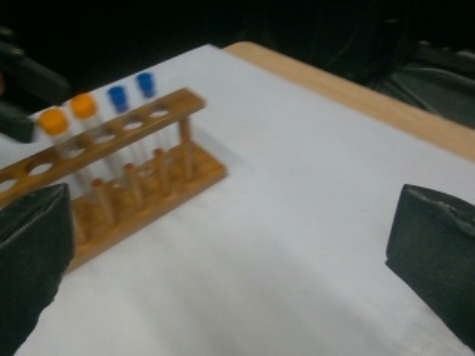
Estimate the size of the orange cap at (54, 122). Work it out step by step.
True span ≈ 2.2 cm
Edge pixels: (43, 111), (63, 131)
Span in the image = sqrt((63 - 43)^2 + (131 - 111)^2) = 28 px
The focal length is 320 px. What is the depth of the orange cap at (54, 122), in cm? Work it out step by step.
Depth = focal length * true span / span in the image = 320 * 2.2 / 28 = 25.1 cm
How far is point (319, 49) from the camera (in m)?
1.46
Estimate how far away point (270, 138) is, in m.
0.41
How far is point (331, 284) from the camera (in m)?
0.27
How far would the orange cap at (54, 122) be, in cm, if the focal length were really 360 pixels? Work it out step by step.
Depth = focal length * true span / span in the image = 360 * 2.2 / 28 = 28.3 cm
